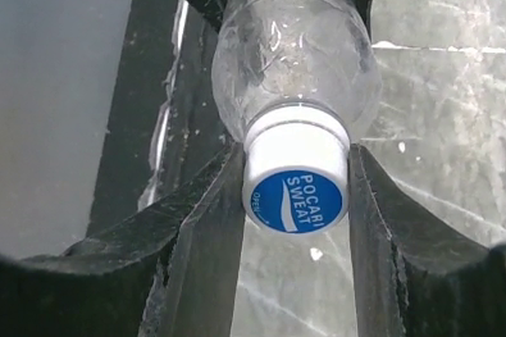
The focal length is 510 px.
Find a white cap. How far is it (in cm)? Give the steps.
Position in the image: (297, 146)
Edges: (293, 232), (298, 105)
Apparent size = √((298 - 293)² + (232 - 105)²) = 127 px
Actual size ≈ 3.5 cm
Distance = focal length × actual size / apparent size = 510 × 3.5 / 127 = 14.1 cm
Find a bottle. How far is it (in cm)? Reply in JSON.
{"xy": [297, 82], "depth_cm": 15.2}
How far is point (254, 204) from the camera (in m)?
0.134
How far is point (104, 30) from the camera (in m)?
0.463
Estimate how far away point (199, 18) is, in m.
0.452
